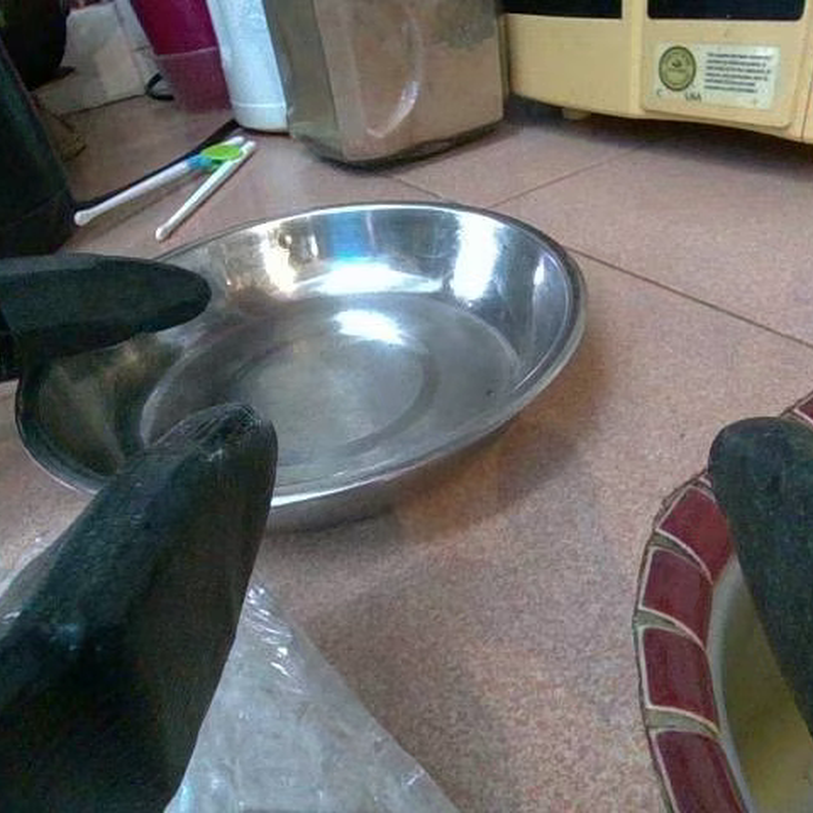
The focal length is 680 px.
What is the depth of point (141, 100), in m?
0.653
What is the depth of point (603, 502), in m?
0.167
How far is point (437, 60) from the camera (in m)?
0.358
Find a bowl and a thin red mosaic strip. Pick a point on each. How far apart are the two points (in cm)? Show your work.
Bowl: at (388, 331), depth ≈ 24.3 cm
Thin red mosaic strip: at (674, 591), depth ≈ 14.4 cm
Offset in the image plane ≈ 9.4 cm
Depth offset = 24.3 - 14.4 = 9.9 cm
Total distance = √(offset in the image plane² + depth offset²) = √(9.4² + 9.9²) = 13.7 cm
